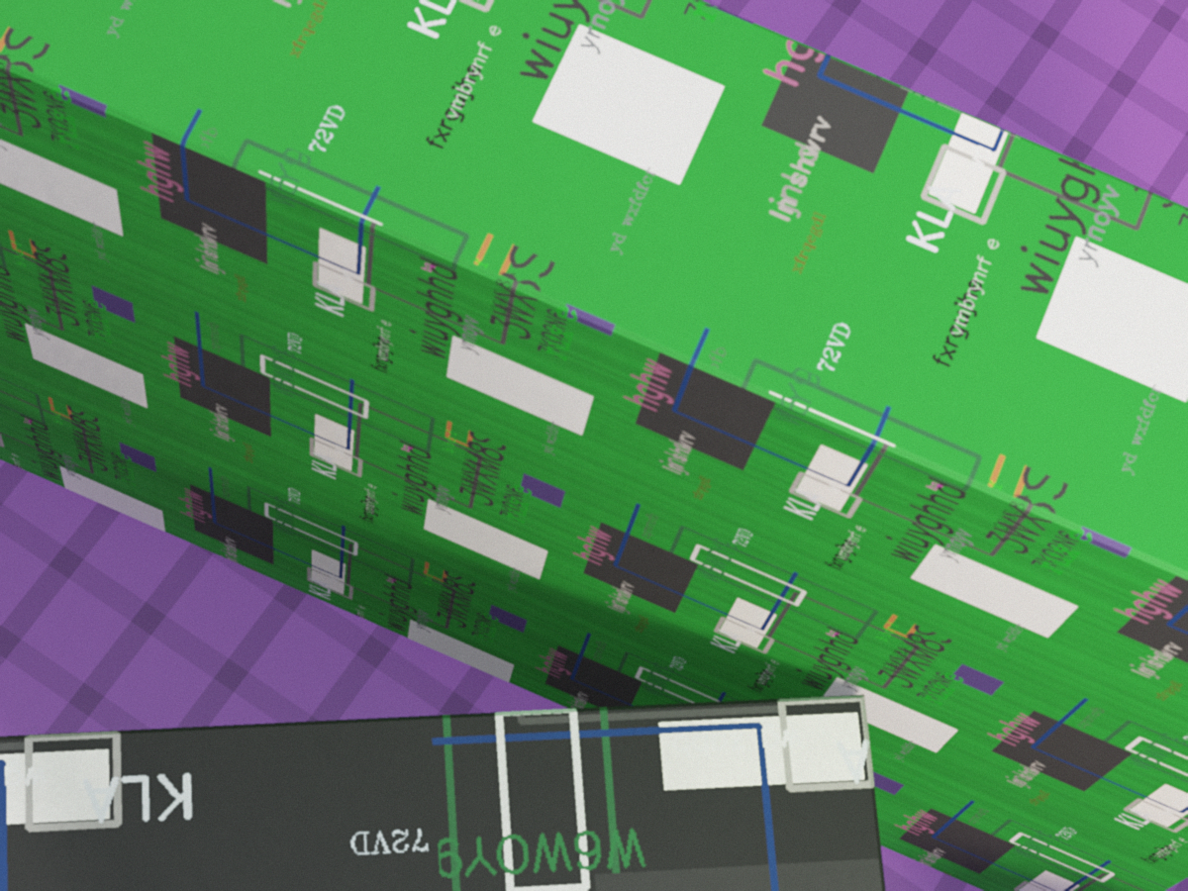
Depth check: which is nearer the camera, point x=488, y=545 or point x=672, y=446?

point x=672, y=446

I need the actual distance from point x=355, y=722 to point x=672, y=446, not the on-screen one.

approximately 9 centimetres

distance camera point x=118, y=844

approximately 45 centimetres

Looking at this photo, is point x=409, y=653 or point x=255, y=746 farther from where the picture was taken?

point x=409, y=653

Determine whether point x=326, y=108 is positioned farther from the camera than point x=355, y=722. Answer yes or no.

no

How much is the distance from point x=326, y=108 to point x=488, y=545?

approximately 12 centimetres

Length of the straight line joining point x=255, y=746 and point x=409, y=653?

approximately 11 centimetres

